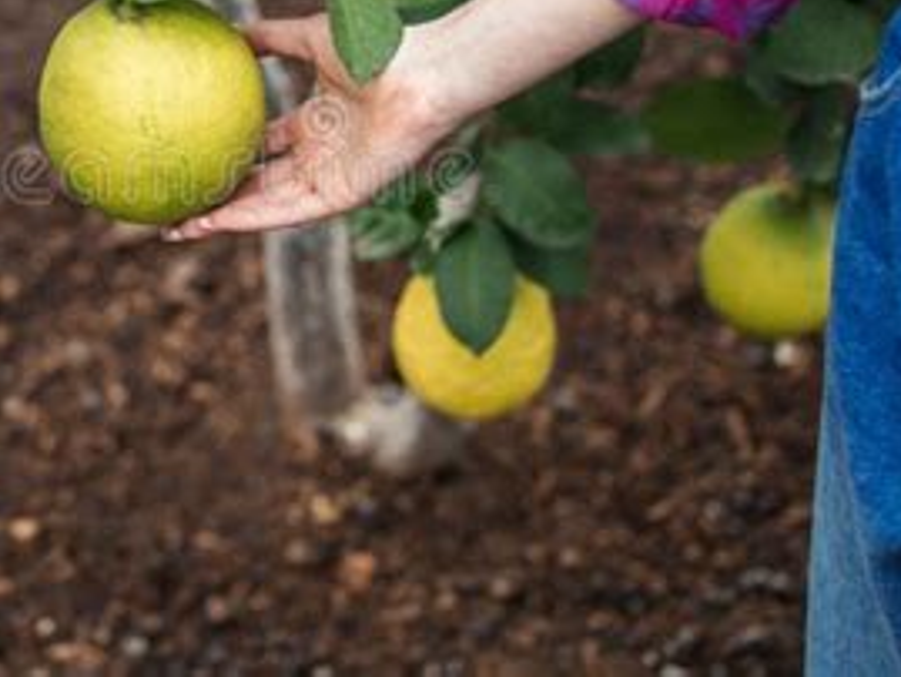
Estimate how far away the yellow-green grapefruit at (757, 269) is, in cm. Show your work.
Edges: (768, 180), (768, 338)
Physical size ≈ 11.3 cm
Apparent size = 338 − 180 = 158 px
Focal length ≈ 3860 px
Depth = focal length × physical size ÷ apparent size = 3860 × 11.3 ÷ 158 = 276.1 cm
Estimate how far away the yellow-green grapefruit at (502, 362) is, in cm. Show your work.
Edges: (391, 347), (557, 347)
Physical size ≈ 11.9 cm
Apparent size = 557 − 391 = 166 px
Depth = focal length × physical size ÷ apparent size = 3860 × 11.9 ÷ 166 = 276.7 cm
